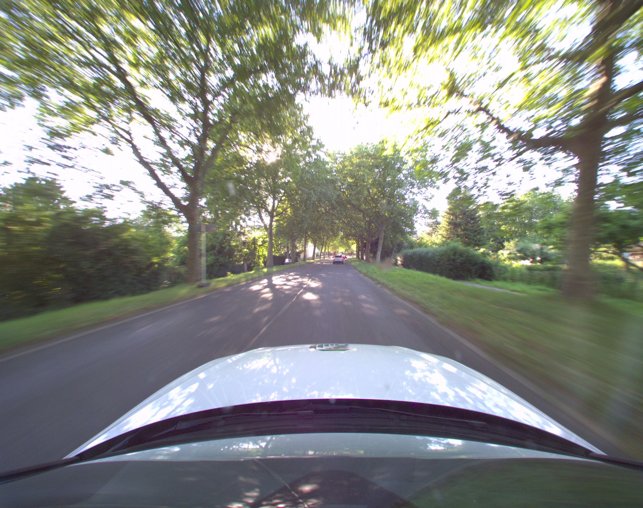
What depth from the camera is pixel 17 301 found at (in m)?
10.2

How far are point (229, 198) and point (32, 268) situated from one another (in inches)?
389

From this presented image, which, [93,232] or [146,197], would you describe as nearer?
[93,232]

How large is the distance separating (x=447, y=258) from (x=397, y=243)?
31154 millimetres

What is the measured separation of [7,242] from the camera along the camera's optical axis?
33.7 feet

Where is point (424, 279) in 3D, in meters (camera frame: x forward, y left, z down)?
(11.59, -4.73, 1.29)

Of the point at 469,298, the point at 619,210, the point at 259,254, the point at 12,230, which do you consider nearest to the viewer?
the point at 469,298

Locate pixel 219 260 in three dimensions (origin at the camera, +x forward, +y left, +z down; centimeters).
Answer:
(2737, 1210, 89)

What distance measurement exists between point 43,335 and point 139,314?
1.97 meters

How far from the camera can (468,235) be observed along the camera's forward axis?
52514 millimetres

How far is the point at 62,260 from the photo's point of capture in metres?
10.9

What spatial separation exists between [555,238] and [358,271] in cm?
1461

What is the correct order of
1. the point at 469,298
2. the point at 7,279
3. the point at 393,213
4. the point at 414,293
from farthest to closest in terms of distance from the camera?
the point at 393,213, the point at 7,279, the point at 414,293, the point at 469,298

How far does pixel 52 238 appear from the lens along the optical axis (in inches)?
399

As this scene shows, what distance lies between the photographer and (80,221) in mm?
11585

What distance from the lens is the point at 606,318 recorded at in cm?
470

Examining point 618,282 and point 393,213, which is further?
point 393,213

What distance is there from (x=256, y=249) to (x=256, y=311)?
33489mm

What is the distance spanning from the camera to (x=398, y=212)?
31.3 m

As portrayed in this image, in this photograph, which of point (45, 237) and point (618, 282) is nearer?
point (45, 237)

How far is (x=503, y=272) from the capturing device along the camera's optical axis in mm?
19950

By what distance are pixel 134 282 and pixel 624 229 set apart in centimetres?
2953

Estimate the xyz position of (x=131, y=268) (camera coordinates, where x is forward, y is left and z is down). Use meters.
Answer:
(14.90, 12.04, 0.98)
